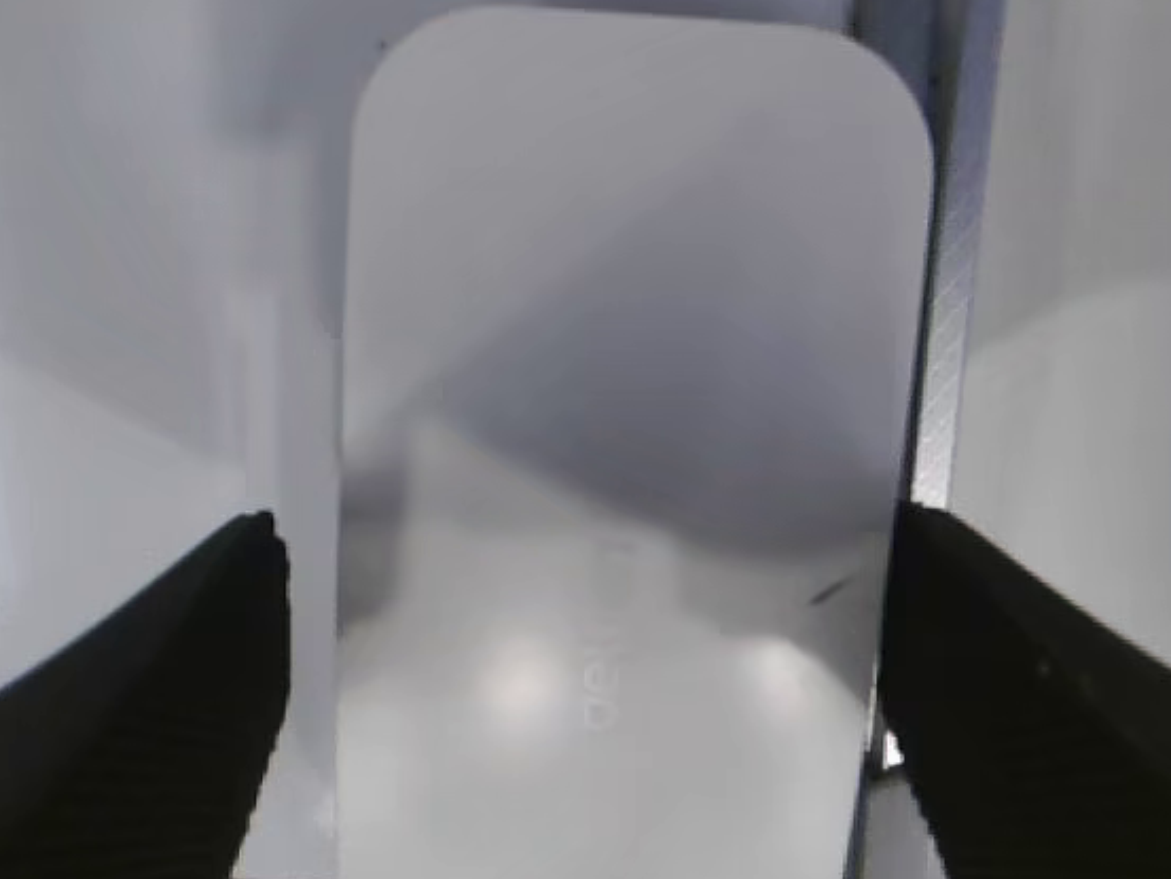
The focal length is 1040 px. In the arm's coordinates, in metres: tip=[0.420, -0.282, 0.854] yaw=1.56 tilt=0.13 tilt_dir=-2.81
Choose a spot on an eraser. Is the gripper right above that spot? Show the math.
Eraser: at (627, 439)
Where the gripper would land: (579, 575)
Gap right in the image ≈ 0.006 m
Gap up in the image ≈ 0.018 m
Image right, in the arm's axes = (cos(yaw), sin(yaw)) = (cos(1.56), sin(1.56)) = (0.011, 1.000)
Image up, in the arm's axes = (-sin(yaw), cos(yaw)) = (-1.000, 0.011)
Move = gap right · image right + gap up · image up = 0.006 · (0.011, 1.000) + 0.018 · (-1.000, 0.011) = (-0.018, 0.006) m
New position = tip + move = (0.420, -0.282) + (-0.018, 0.006) = (0.402, -0.276) m
Distance to move = √((-0.018)² + 0.006²) = 0.019 m
Lined up (within 0.02 m)? 0.019 < 0.02, so yes
